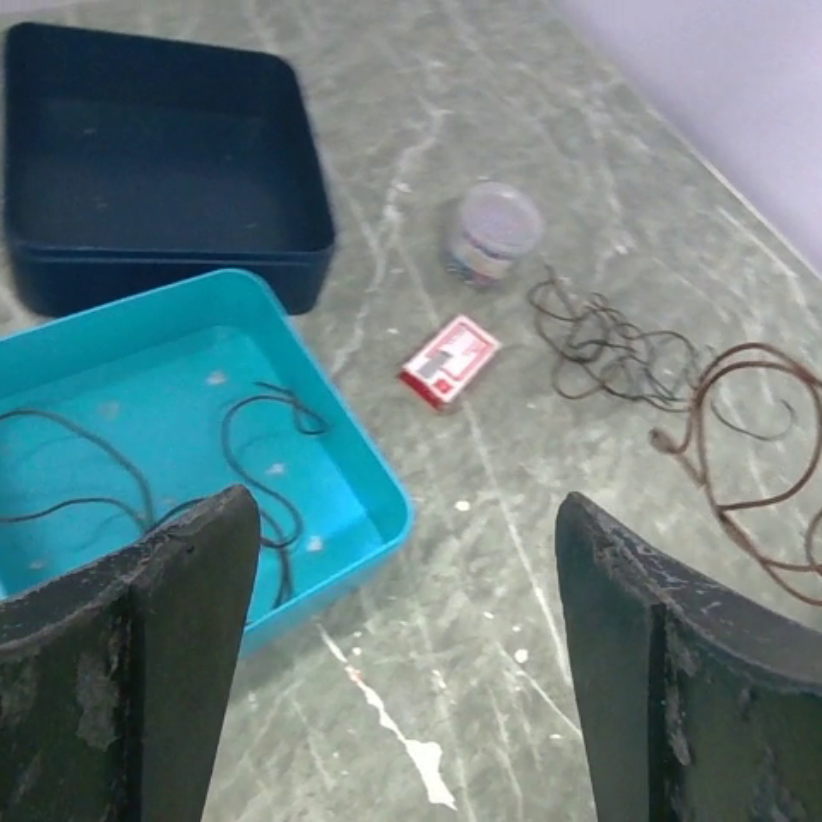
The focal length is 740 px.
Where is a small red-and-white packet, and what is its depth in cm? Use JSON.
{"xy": [439, 372], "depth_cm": 48.3}
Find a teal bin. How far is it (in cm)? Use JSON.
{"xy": [91, 420], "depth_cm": 40.2}
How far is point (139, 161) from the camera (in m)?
0.504
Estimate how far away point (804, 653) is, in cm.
7.1
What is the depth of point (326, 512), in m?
0.423
